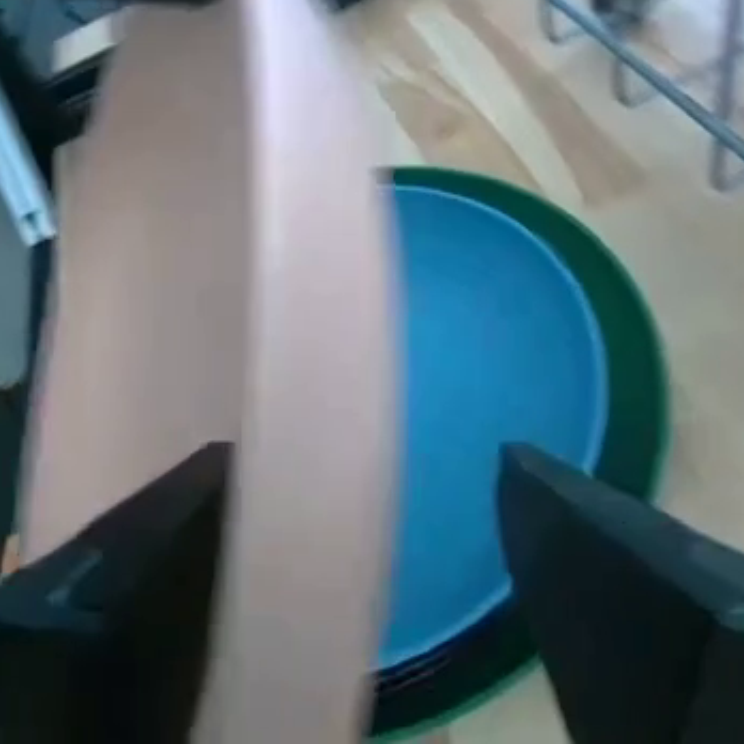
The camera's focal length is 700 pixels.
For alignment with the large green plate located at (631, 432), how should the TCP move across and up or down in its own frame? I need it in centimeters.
right 8.7 cm, down 4.6 cm
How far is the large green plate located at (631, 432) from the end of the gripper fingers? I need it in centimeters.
about 14.1 cm
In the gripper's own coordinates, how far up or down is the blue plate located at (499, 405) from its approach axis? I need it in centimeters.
down 4.3 cm
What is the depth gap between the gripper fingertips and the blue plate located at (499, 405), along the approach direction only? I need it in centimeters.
about 11.7 cm
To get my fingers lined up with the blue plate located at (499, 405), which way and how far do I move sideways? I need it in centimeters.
right 4.8 cm
